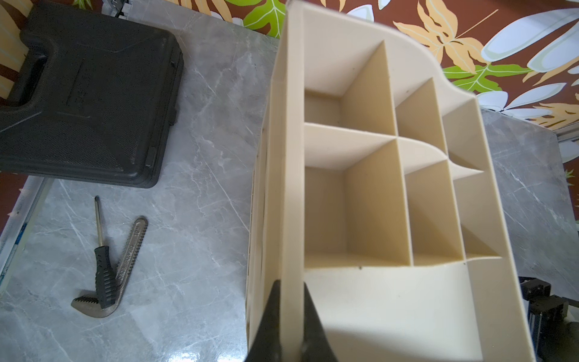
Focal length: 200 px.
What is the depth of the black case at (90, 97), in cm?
27.6
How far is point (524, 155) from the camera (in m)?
0.539
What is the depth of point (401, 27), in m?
0.406
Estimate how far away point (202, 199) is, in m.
0.335
